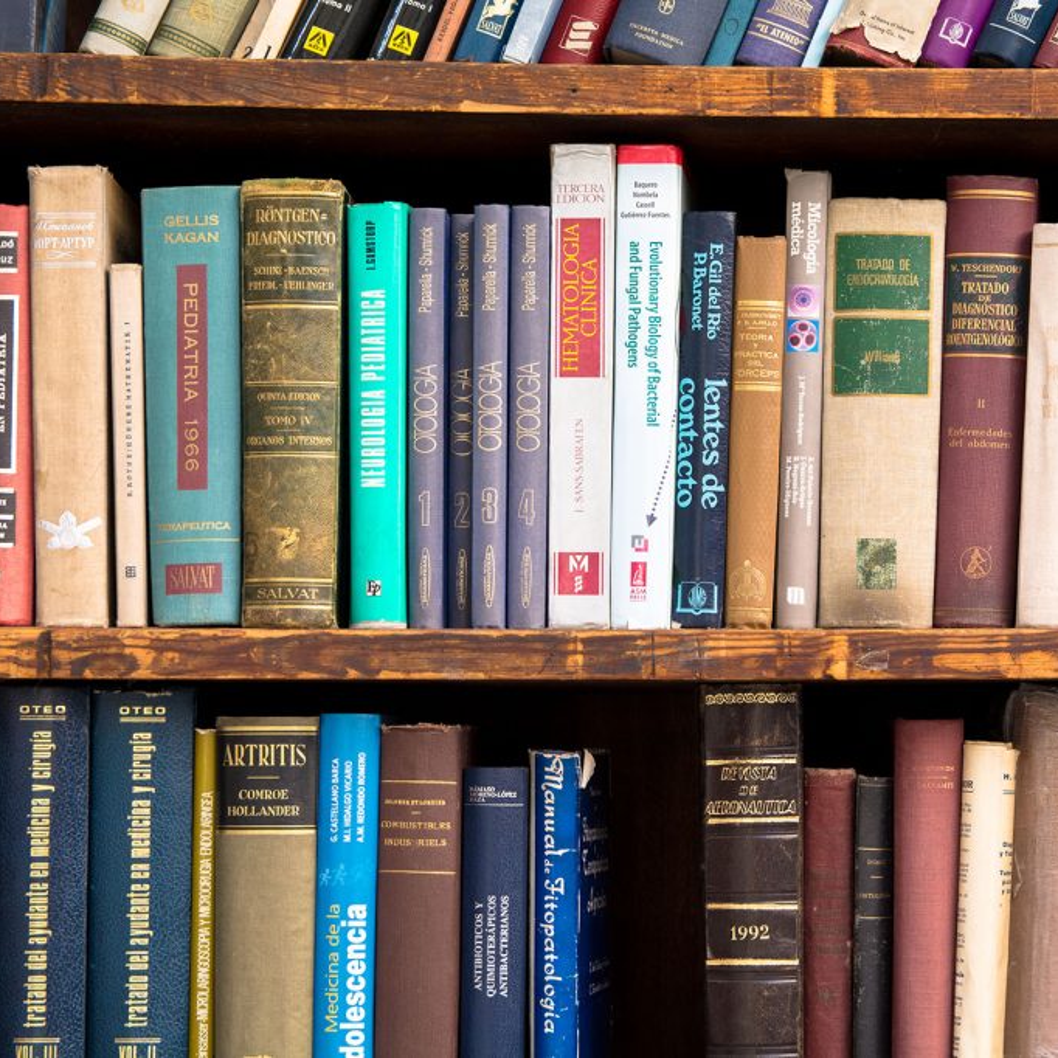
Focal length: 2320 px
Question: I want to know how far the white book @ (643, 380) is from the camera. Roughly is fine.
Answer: 126 centimeters

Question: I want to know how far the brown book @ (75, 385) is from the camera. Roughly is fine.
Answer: 125 centimeters

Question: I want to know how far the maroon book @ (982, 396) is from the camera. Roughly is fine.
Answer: 127 centimeters

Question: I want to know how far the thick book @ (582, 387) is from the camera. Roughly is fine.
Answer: 126 centimeters

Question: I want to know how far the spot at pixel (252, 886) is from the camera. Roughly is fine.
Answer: 126 centimeters

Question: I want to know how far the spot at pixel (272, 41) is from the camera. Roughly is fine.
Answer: 127 centimeters

